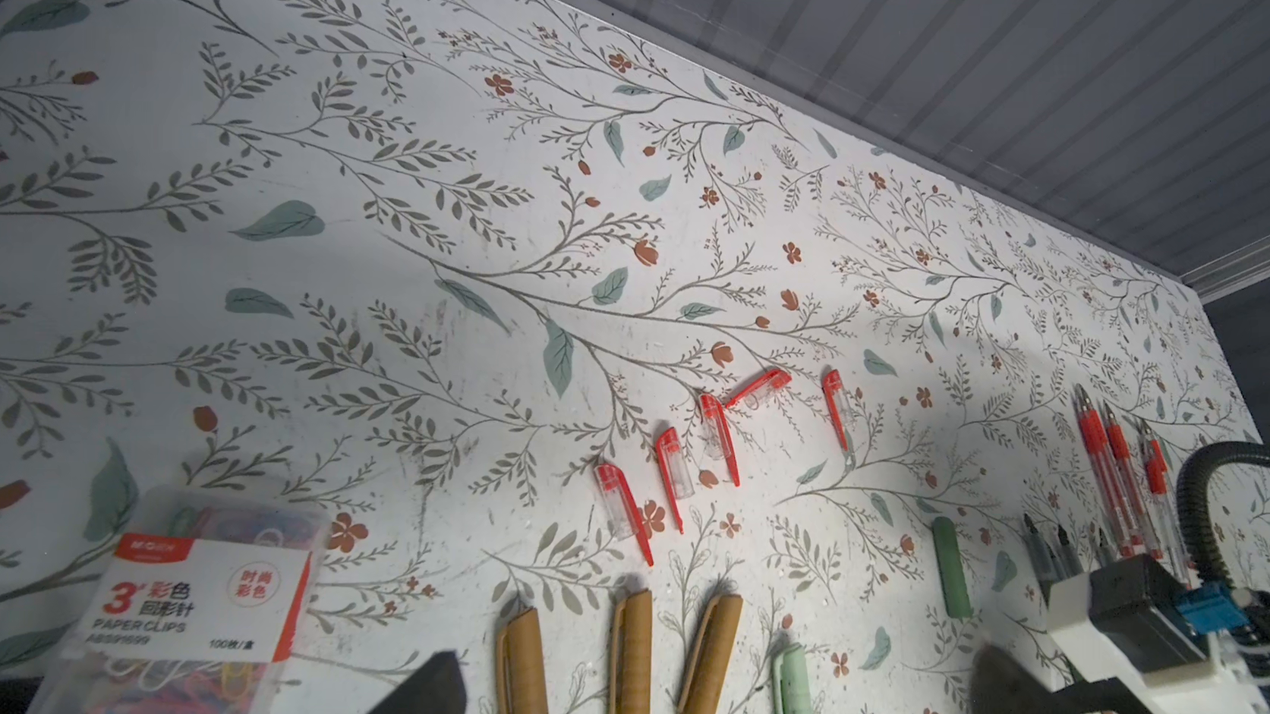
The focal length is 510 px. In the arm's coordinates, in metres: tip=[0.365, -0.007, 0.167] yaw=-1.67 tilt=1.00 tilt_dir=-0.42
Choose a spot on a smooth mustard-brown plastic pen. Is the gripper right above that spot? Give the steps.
Smooth mustard-brown plastic pen: pixel (518, 643)
Spot straight below the gripper: (556, 665)
Error right in the image ≈ -0.018 m
Error up in the image ≈ 0.007 m
Image right, in the arm's axes = (cos(yaw), sin(yaw)) = (cos(-1.67), sin(-1.67)) = (-0.099, -0.995)
Image up, in the arm's axes = (-sin(yaw), cos(yaw)) = (0.995, -0.099)
Move = error right * image right + error up * image up = -0.018 * (-0.099, -0.995) + 0.007 * (0.995, -0.099) = (0.009, 0.017) m
New position = tip + move = (0.365, -0.007) + (0.009, 0.017) = (0.374, 0.010) m
Length of the move = sqrt(0.009^2 + 0.017^2) = 0.019 m
Lined up (within 0.02 m)? 0.019 < 0.02, so yes
